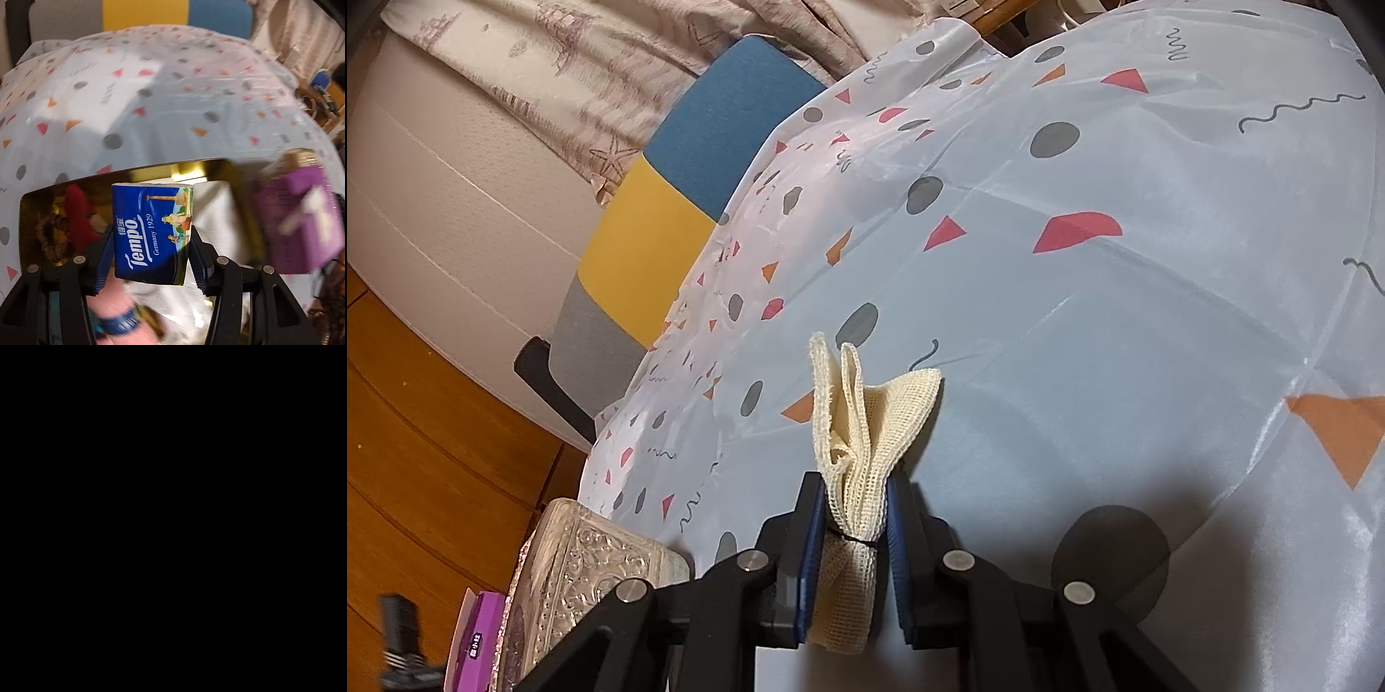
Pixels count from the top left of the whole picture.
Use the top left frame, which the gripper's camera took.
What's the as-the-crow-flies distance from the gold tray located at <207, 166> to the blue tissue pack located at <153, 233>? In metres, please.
0.135
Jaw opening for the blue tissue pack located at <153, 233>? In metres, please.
0.046
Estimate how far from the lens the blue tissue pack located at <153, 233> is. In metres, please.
0.091
